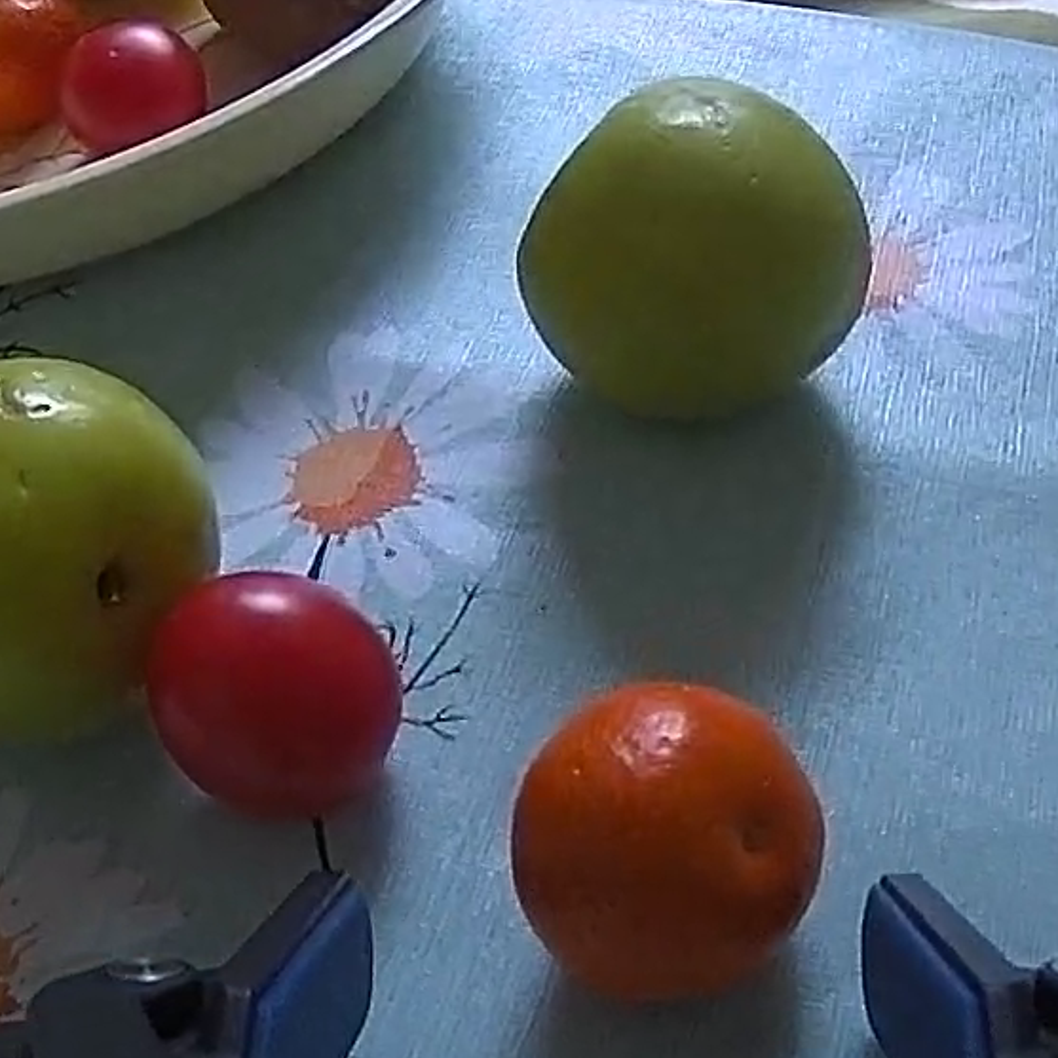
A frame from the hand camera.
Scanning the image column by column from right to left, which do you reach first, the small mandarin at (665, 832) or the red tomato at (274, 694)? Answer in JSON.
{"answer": "the small mandarin"}
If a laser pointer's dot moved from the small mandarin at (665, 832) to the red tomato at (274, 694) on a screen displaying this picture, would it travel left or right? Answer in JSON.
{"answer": "left"}
